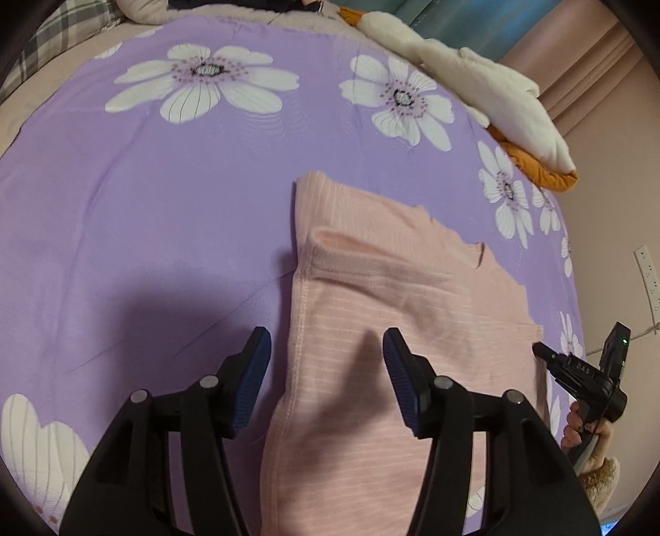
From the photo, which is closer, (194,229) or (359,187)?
(194,229)

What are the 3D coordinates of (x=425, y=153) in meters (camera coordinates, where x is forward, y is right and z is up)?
(0.331, 0.140, 0.173)

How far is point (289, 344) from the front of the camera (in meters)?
0.125

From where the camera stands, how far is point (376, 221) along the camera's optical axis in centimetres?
21.2

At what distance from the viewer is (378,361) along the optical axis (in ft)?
0.442

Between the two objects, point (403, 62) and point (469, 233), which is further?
point (403, 62)

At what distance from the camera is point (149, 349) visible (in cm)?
10.1

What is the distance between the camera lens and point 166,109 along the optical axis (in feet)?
0.539

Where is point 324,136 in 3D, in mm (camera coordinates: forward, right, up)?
(246, -8, 144)

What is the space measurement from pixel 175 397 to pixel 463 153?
1.640 ft

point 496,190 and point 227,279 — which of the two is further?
point 496,190

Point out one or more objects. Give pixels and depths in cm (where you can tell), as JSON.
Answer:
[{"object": "purple flowered bedspread", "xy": [165, 198], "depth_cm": 13.8}, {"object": "socket strip", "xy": [650, 280]}, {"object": "pink striped garment", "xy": [391, 313], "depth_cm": 15.1}]

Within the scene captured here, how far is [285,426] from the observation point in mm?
106

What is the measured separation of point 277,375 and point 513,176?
0.649 m

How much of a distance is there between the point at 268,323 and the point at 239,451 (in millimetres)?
75

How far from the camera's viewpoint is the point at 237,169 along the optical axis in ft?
0.575

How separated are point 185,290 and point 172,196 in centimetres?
6.8

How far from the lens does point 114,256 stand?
0.108 m
